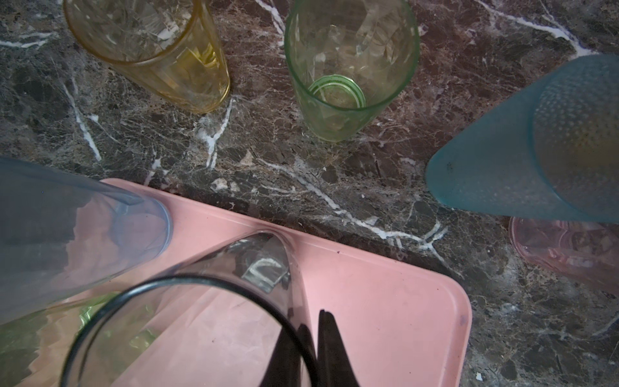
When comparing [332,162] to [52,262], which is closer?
[52,262]

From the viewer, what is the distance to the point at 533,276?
8.53 inches

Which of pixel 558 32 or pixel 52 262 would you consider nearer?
pixel 52 262

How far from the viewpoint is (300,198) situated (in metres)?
0.219

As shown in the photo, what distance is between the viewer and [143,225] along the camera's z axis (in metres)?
0.172

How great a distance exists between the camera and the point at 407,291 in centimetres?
21.1

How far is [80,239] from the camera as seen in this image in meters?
0.117

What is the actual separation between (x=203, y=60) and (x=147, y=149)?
11.5 centimetres

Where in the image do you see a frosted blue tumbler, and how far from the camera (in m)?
(519, 161), 0.113 m

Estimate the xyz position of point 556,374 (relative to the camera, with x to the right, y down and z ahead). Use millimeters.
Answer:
(244, 158, 211)

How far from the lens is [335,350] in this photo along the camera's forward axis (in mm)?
67

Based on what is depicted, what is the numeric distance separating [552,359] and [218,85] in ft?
1.322

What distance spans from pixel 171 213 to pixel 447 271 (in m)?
0.279

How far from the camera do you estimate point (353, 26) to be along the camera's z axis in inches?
6.42

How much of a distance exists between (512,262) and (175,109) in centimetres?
37.1

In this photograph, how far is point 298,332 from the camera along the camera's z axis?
76mm

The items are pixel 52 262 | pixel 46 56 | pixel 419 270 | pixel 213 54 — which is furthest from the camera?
pixel 46 56

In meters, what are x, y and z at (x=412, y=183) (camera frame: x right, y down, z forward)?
(0.107, -0.015, 0.221)

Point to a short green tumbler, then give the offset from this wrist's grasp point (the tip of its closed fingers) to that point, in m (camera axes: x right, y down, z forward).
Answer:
(348, 73), offset (0.042, -0.168, 0.122)
